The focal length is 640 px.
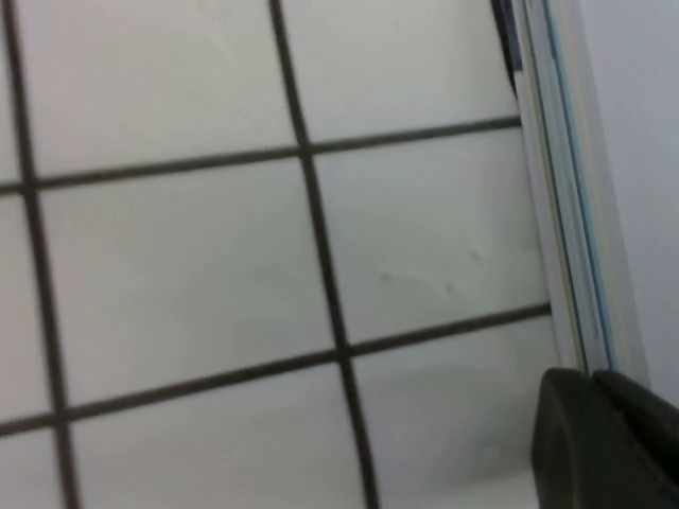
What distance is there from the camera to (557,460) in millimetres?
99

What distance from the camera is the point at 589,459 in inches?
3.26

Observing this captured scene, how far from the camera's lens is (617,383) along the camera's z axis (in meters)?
0.107

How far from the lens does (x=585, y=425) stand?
0.091 metres

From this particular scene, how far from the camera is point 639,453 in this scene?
85 mm

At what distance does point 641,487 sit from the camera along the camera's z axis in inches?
3.01

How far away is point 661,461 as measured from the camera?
87 mm

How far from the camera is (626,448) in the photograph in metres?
0.086

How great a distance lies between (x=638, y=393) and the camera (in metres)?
0.102

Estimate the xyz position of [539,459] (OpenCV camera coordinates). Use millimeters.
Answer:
(36, 35, 113)
